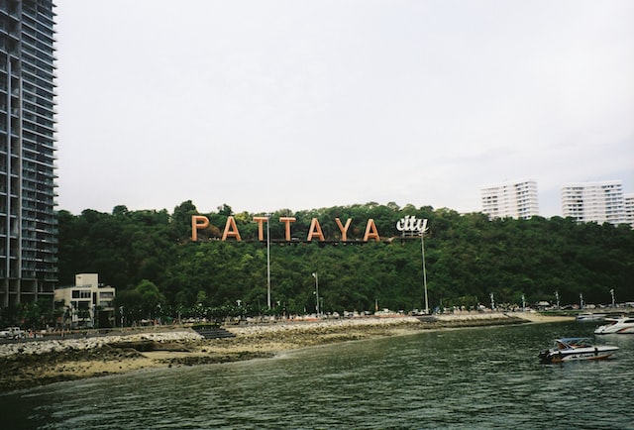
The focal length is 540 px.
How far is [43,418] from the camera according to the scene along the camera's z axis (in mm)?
31156

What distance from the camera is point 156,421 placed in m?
29.7

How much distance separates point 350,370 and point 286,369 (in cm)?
583

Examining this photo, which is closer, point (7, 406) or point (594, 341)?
point (7, 406)

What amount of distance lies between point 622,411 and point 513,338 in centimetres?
4824

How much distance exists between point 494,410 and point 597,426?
548 cm

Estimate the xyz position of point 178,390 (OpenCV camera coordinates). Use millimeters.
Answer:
(-9868, 12556, 38906)

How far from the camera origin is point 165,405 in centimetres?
3362

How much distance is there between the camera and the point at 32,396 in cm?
3869

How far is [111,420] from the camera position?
30.2 metres

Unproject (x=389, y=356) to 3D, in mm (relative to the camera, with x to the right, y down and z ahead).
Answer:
(7625, 14784, 57062)

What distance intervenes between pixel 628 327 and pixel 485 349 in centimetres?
2958

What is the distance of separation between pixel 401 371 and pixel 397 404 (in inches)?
548

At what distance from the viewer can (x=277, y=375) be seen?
45062mm

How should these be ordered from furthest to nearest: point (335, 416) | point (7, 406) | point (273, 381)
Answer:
1. point (273, 381)
2. point (7, 406)
3. point (335, 416)

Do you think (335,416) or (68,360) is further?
(68,360)

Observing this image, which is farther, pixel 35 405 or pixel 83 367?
pixel 83 367

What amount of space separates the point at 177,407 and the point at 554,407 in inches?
852

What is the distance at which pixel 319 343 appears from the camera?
7619 centimetres

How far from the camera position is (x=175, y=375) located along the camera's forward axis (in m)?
47.4

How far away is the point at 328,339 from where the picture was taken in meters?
79.8

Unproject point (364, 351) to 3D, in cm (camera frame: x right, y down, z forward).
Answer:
(548, 1587, 6347)

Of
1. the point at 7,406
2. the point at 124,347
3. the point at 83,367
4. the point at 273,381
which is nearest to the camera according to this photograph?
the point at 7,406
